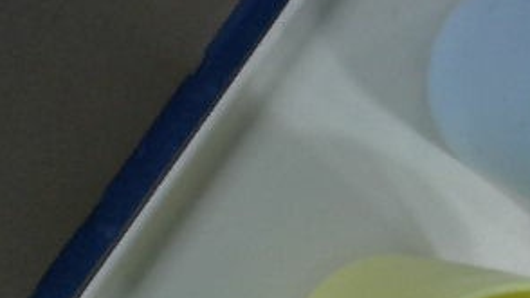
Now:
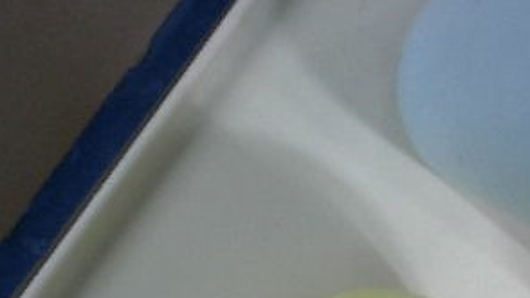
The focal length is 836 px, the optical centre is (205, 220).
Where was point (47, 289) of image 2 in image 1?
[119, 270]
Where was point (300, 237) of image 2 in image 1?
[341, 222]
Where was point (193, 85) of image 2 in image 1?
[244, 89]
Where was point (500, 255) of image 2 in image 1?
[526, 238]
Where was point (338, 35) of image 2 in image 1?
[372, 41]
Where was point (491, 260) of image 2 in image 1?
[518, 243]
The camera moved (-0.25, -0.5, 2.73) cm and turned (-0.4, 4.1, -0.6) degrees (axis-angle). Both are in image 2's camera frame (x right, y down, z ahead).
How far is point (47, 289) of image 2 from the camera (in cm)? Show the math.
Same point in image 1: (119, 270)
Lens distortion: small
Corrected for the turn = (119, 270) rotated by (0.4, -4.1, 0.6) degrees = (58, 263)
Shift in y = 263 - 289 = -26 px
Pixels from centre = 263 - 220 = 43 px
Depth = (focal length * move down - pixels from centre * move ahead) / shift = (836 * (-0.5) - 43 * 2.73) / (-26) = (-418 - 117.39) / (-26) = -535.39 / (-26) = 20.6 cm
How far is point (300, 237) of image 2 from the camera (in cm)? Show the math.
Same point in image 1: (341, 222)
Lens distortion: small
Corrected for the turn = (341, 222) rotated by (0.4, -4.1, 0.6) degrees = (280, 217)
Shift in x = 280 - 300 = -20 px
Pixels from centre = 280 - 205 = 75 px
Depth = (focal length * move right - pixels from centre * move ahead) / shift = (836 * (-0.25) - 75 * 2.73) / (-20) = (-209 - 204.75) / (-20) = -413.75 / (-20) = 20.7 cm
